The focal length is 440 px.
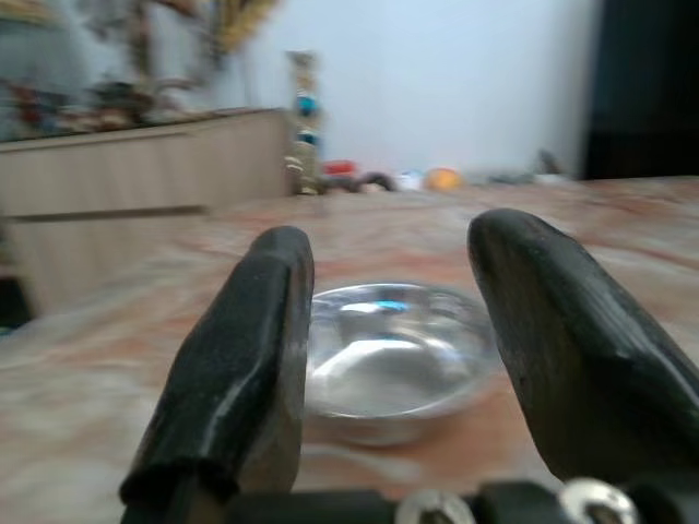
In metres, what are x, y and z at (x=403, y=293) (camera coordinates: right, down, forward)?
(0.040, 0.027, 0.328)

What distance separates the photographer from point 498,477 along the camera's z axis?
220 millimetres

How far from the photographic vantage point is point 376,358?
31.9cm

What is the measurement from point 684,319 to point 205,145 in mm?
864

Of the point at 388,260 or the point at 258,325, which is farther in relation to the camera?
the point at 388,260

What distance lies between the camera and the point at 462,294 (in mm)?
305

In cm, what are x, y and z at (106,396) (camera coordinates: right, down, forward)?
(-17.4, 10.1, 31.7)

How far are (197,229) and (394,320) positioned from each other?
0.50 m

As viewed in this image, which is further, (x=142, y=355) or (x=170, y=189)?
(x=170, y=189)

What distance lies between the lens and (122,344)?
389 mm

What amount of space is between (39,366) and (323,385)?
0.818ft

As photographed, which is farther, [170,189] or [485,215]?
[170,189]

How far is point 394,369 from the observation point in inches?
12.15

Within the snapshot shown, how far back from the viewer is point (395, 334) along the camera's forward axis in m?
0.33

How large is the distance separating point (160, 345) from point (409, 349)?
214 millimetres

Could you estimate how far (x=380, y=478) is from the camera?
227 millimetres

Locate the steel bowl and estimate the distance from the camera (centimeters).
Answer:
[393, 356], 32.1 centimeters

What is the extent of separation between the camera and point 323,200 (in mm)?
834
